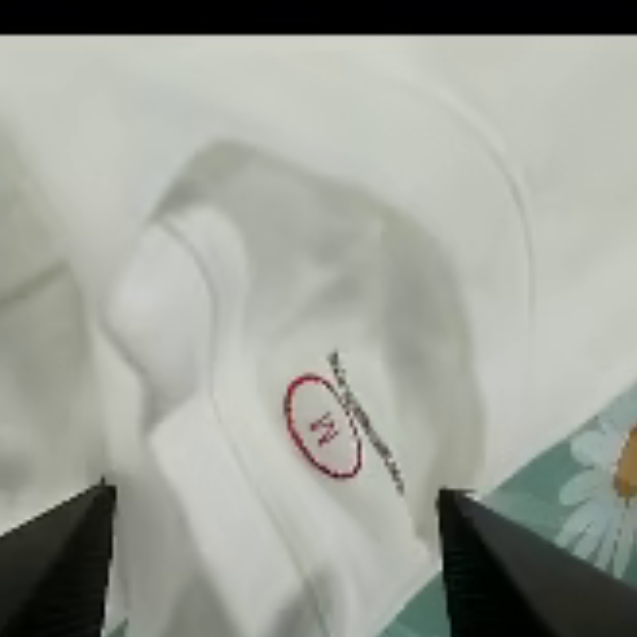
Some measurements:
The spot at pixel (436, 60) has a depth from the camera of 9.8 inches.
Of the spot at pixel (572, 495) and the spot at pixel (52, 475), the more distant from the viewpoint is the spot at pixel (572, 495).
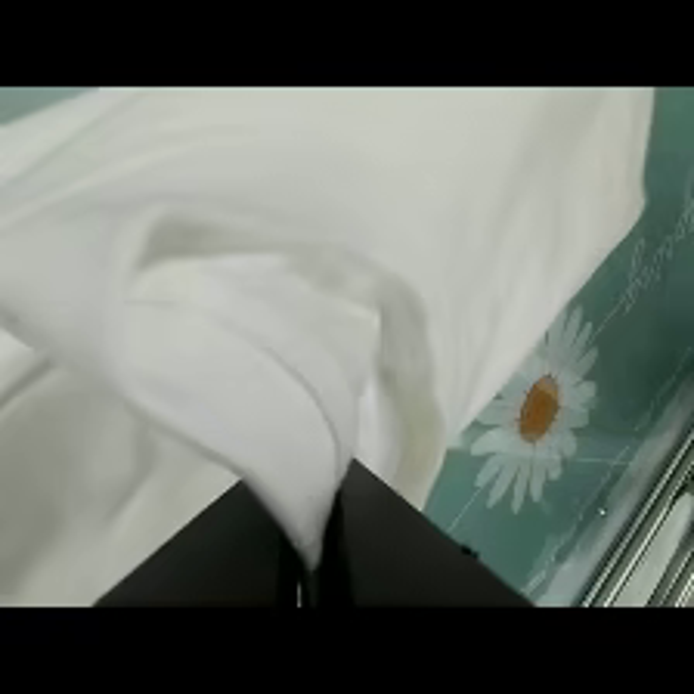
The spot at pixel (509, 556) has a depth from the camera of 17.3 inches.
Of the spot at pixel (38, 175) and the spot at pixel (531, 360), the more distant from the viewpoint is the spot at pixel (531, 360).
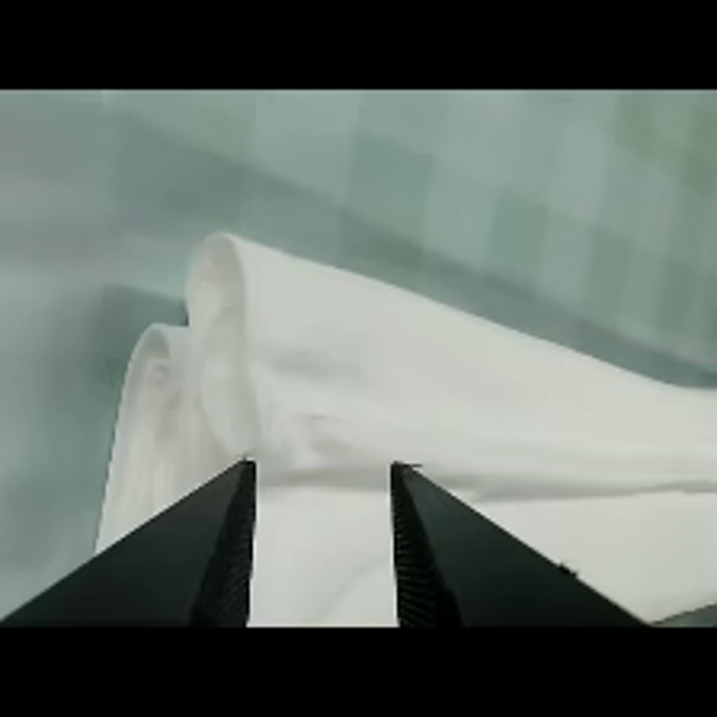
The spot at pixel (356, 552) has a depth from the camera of 11.0 inches.
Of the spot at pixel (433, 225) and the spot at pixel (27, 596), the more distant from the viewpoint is the spot at pixel (433, 225).
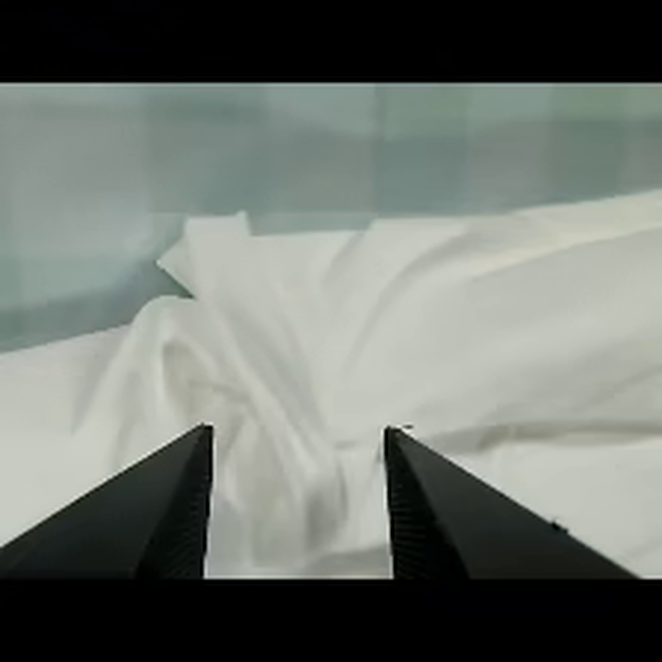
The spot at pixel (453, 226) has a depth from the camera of 10.7 inches.
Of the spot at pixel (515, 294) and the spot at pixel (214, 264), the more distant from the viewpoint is the spot at pixel (515, 294).
